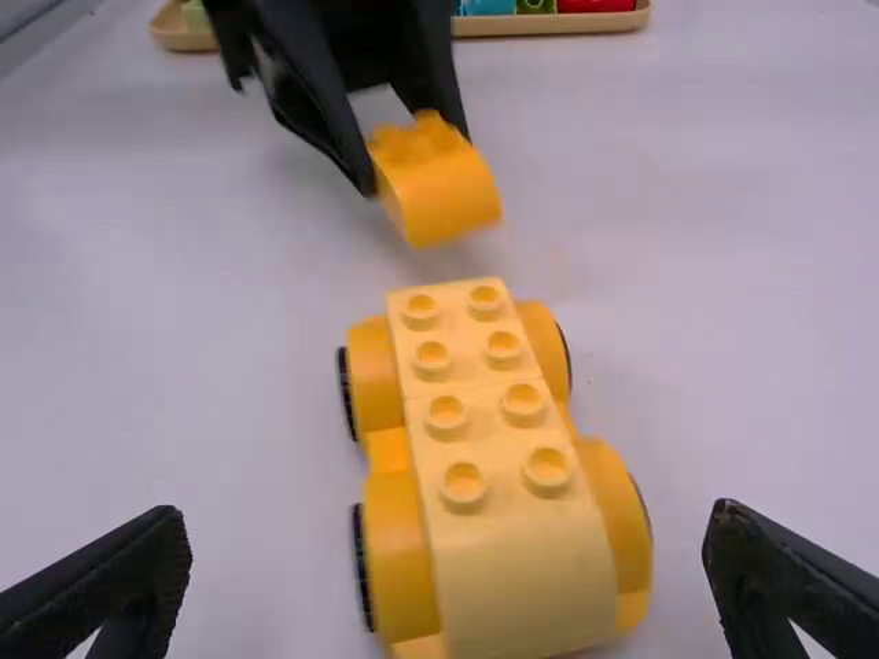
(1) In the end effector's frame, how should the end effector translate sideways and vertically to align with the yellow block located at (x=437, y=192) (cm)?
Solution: left by 0.2; up by 4.0
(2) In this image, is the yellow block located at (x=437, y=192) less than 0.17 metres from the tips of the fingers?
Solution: Yes
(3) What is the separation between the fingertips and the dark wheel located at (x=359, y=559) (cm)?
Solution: 2.4
